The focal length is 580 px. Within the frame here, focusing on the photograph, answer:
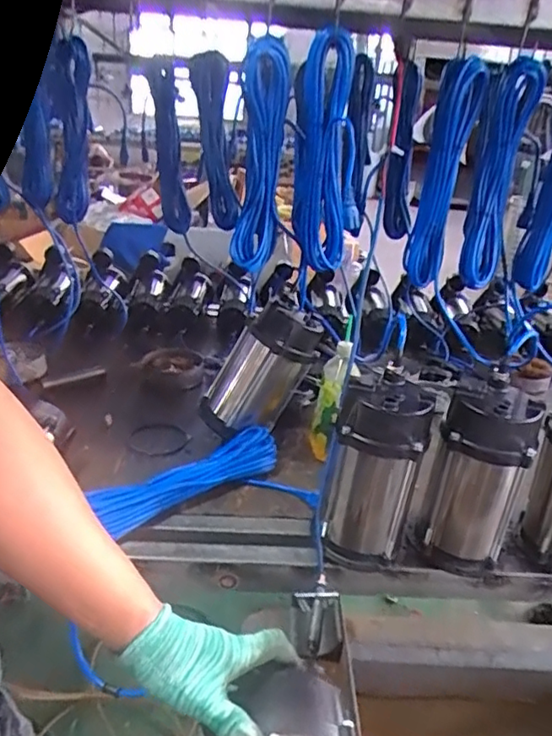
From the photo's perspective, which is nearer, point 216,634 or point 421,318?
point 216,634

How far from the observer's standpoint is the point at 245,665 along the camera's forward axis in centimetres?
51.3

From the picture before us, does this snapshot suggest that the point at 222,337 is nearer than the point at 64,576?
No

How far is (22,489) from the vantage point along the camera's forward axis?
0.438 metres

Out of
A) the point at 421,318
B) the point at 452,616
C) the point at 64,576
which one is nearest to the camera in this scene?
the point at 64,576

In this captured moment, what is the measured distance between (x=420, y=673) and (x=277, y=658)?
0.281 meters

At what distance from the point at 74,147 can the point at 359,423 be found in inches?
34.59

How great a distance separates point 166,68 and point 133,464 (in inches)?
31.52

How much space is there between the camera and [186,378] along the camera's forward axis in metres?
1.279

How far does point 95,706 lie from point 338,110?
134.3 centimetres

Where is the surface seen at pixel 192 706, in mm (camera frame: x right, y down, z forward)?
(-67, 274, 474)

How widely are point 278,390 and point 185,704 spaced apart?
0.687m

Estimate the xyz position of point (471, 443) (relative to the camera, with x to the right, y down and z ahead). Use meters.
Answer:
(0.247, 0.095, 0.739)

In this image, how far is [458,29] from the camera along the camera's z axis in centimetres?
85.6

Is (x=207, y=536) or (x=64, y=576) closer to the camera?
(x=64, y=576)

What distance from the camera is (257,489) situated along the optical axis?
0.944 m

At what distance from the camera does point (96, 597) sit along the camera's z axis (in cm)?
46.4

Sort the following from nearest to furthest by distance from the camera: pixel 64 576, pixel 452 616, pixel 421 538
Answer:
pixel 64 576, pixel 452 616, pixel 421 538

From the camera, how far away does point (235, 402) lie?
3.355ft

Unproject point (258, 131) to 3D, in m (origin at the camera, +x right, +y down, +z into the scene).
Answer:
(-0.027, -0.364, 0.898)

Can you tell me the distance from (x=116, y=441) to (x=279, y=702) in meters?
0.648

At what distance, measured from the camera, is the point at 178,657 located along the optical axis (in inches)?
19.00

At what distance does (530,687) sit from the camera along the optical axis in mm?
742
